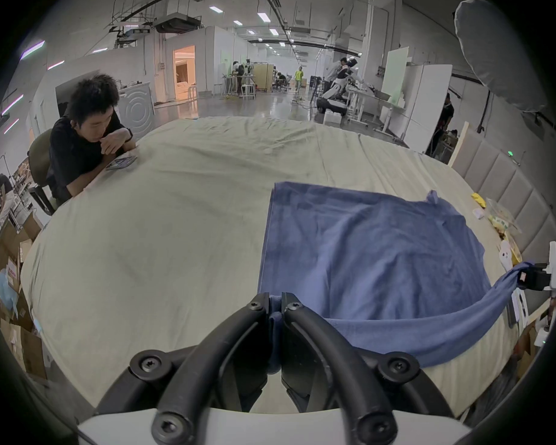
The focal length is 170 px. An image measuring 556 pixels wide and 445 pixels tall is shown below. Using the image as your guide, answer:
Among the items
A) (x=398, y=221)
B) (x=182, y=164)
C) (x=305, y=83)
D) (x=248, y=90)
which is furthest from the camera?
(x=305, y=83)

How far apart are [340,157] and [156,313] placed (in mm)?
618

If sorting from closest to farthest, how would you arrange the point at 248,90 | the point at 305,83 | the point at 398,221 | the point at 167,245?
the point at 167,245, the point at 398,221, the point at 248,90, the point at 305,83

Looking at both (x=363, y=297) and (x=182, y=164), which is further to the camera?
(x=182, y=164)

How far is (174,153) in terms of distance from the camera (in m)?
0.48

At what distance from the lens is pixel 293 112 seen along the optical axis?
3.27 m

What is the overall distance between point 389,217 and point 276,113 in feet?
11.96

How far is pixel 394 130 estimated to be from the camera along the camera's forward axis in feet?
9.57

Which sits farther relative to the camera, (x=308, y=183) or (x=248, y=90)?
(x=248, y=90)

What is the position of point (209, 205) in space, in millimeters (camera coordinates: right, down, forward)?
(-135, -32, 319)

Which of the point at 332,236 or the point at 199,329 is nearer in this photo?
the point at 199,329

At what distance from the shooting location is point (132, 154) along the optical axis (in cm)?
50.3

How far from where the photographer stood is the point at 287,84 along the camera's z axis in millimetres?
5145

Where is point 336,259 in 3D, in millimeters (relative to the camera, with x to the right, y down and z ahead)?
(90, 57, 255)

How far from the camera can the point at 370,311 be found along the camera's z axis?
0.20 m

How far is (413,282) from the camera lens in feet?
0.74

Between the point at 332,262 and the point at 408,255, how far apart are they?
0.17m

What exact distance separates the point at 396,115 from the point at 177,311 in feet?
14.99

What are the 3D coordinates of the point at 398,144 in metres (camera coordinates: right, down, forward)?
(2.390, -1.521, 2.623)

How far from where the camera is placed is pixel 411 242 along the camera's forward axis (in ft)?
0.94

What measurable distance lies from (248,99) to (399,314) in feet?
18.78

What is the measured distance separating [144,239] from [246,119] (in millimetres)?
774

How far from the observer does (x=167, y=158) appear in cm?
45.3
